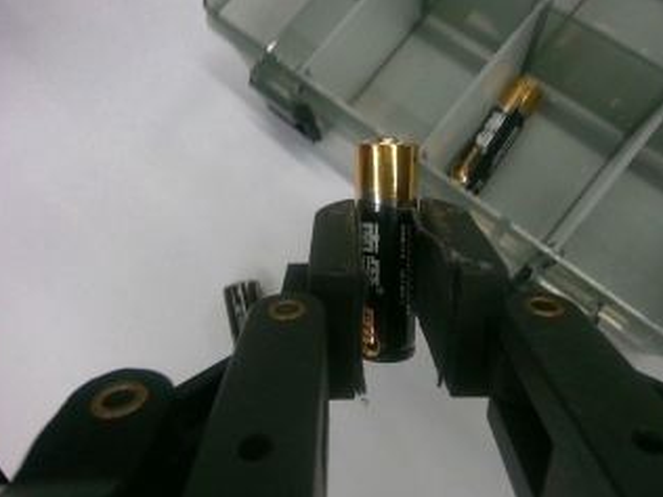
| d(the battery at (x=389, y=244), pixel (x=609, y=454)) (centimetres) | 5.5 |
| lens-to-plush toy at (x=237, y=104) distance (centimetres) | Not in frame |
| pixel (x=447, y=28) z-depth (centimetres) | 18.2 |
